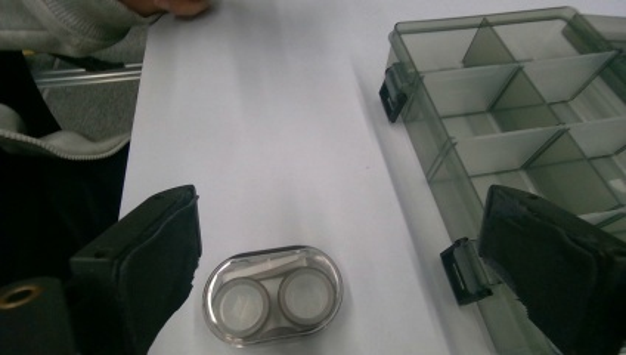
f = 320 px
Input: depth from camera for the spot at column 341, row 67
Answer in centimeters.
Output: 24.7cm
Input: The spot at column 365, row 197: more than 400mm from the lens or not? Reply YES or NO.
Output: NO
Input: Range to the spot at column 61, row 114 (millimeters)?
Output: 1069mm
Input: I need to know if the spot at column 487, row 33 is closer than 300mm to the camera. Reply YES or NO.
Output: YES
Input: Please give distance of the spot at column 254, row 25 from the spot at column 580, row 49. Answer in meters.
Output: 0.242m
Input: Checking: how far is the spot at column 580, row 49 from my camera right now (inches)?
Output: 8.6in
